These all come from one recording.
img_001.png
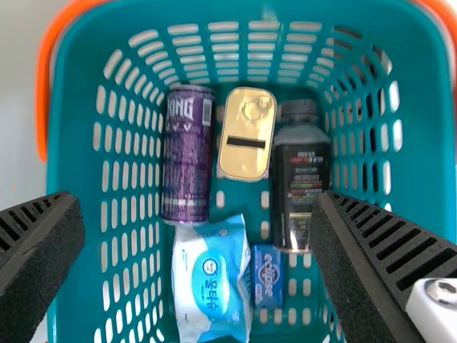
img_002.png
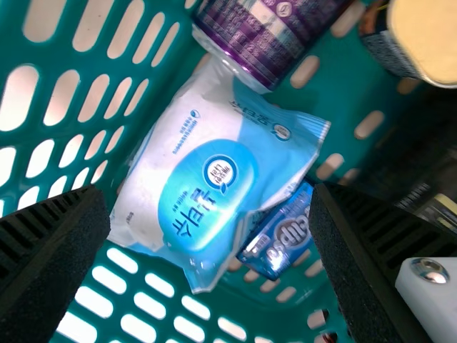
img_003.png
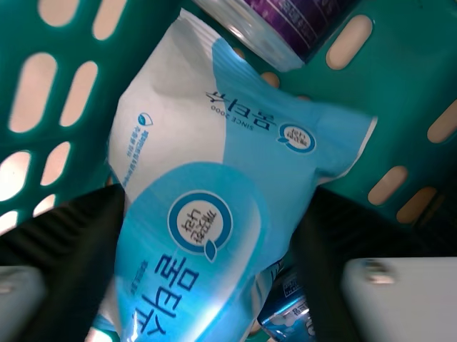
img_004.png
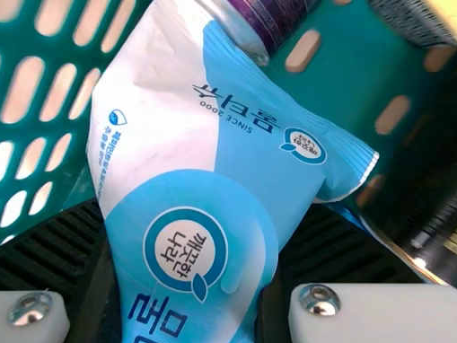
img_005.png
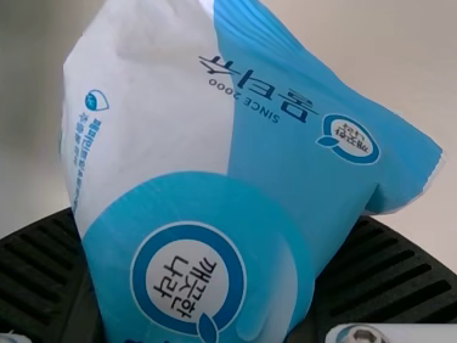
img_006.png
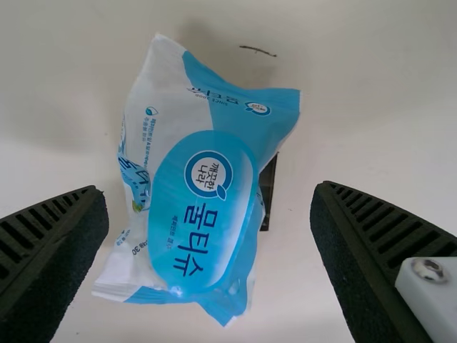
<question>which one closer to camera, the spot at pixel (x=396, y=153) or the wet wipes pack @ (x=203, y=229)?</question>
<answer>The wet wipes pack @ (x=203, y=229).</answer>
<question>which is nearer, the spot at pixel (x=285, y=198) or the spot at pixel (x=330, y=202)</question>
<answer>The spot at pixel (x=330, y=202).</answer>
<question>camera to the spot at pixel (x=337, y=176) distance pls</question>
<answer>18.7 cm.</answer>
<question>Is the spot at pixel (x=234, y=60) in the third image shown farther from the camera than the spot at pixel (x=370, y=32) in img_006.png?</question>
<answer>No.</answer>
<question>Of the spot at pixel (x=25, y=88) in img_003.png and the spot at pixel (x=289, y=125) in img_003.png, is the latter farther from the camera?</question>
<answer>Yes.</answer>
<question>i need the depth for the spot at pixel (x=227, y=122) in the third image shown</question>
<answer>9.1 cm.</answer>
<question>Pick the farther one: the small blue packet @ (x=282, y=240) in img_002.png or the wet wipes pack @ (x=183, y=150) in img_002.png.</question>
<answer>The small blue packet.</answer>
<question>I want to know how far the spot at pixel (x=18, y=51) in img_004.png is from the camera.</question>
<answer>10.3 cm.</answer>
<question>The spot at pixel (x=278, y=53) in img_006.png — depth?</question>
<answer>16.4 cm.</answer>
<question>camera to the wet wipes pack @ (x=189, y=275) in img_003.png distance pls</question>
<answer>8.9 cm.</answer>
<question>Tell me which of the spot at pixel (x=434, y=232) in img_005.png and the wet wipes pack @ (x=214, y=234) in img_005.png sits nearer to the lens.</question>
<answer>The wet wipes pack @ (x=214, y=234) in img_005.png.</answer>
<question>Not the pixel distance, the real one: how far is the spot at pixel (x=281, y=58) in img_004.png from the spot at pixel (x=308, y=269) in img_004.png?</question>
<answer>11.9 cm.</answer>
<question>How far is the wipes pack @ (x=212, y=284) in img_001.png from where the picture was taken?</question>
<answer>35.2 cm.</answer>
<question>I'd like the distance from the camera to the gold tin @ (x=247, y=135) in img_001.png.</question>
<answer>35.0 cm.</answer>
